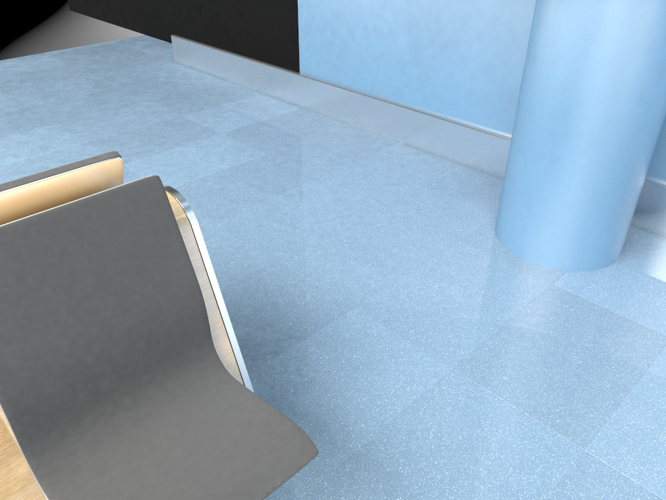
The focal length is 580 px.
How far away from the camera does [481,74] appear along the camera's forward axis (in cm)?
327

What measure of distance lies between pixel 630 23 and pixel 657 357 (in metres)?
1.21

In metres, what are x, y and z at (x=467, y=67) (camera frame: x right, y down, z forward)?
(0.78, -1.05, 3.31)

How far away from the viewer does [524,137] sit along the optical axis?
8.12 ft

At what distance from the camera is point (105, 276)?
1295mm

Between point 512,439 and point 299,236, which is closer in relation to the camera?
point 512,439

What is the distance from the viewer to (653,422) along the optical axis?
1876mm

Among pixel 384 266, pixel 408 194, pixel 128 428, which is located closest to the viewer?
pixel 128 428

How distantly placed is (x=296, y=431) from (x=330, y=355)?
2.66ft

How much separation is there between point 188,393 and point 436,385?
918 millimetres

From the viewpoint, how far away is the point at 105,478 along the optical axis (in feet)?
4.12

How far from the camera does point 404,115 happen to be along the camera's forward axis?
12.3 feet

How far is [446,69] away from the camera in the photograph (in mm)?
3423

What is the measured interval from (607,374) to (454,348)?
54 centimetres

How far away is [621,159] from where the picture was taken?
7.57ft

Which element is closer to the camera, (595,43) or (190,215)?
(190,215)

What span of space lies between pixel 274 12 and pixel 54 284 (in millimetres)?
4130

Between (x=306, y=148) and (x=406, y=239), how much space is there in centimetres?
125

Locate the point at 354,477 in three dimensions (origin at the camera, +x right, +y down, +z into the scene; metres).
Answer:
(0.06, 0.67, 1.70)

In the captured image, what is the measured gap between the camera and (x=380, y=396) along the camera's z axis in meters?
1.97

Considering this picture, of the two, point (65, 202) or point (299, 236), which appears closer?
point (65, 202)

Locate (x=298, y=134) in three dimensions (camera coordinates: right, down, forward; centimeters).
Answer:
(-24, -80, 398)

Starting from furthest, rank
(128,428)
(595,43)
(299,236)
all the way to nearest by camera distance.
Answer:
(299,236) > (595,43) > (128,428)
